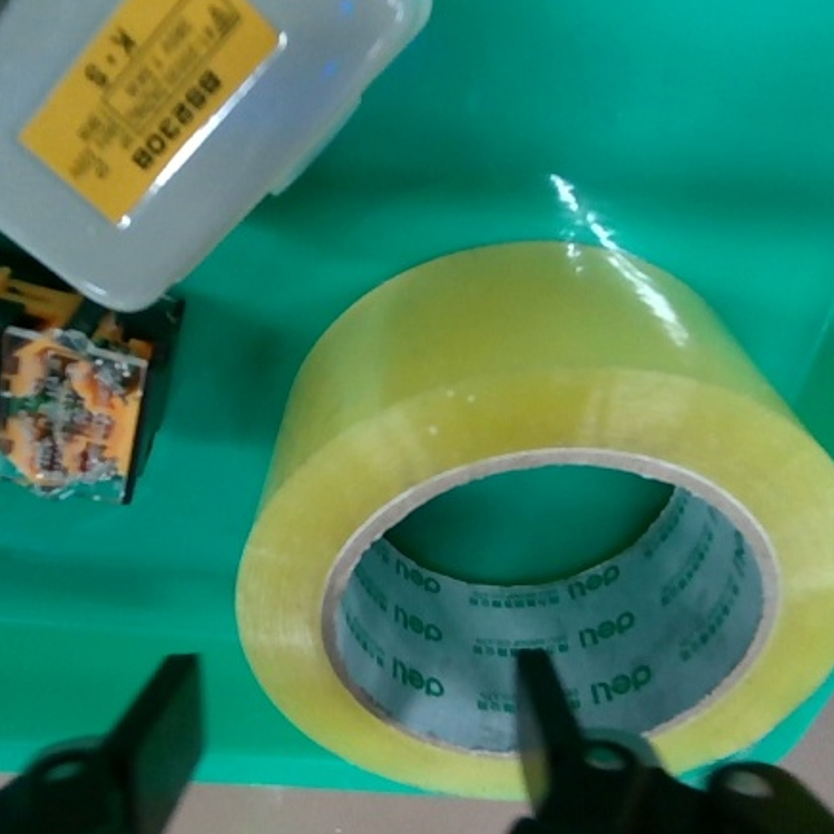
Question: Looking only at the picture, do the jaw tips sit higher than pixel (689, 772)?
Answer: Yes.

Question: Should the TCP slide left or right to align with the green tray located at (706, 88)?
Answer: Right, as far as I can tell.

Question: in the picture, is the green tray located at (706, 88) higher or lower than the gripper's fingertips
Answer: The green tray located at (706, 88) is higher in the picture.

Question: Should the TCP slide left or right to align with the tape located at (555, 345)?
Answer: Right, as far as I can tell.

